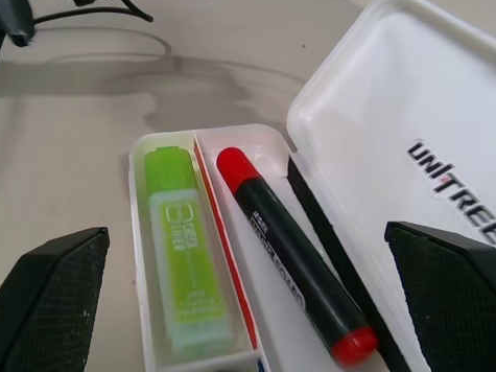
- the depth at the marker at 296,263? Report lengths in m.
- 0.176 meters
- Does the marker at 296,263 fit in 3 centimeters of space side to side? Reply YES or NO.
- YES
